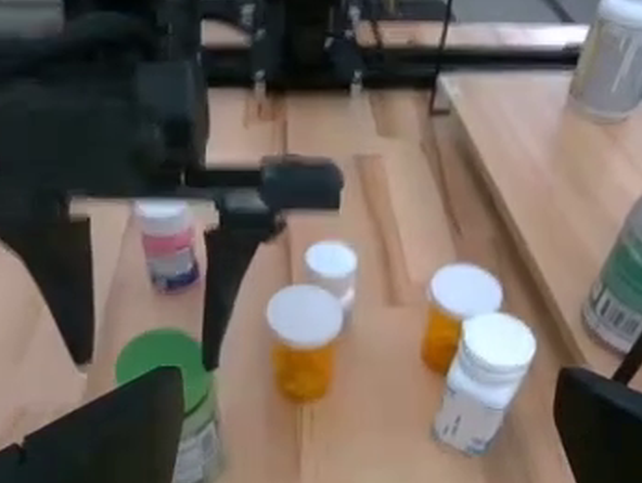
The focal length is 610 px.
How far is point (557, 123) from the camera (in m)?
0.567
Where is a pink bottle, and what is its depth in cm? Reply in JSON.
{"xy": [167, 242], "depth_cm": 42.1}
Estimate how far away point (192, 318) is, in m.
0.442
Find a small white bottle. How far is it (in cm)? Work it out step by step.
Pixel: (329, 268)
Opposite edges: (309, 245), (355, 285)
Span in the image = √((355 − 309)² + (285 − 245)²) = 61 px
Physical span ≈ 4.0 cm
Depth = focal length × physical span ÷ span in the image = 610 × 4.0 ÷ 61 = 40.0 cm
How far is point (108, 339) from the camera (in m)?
0.425
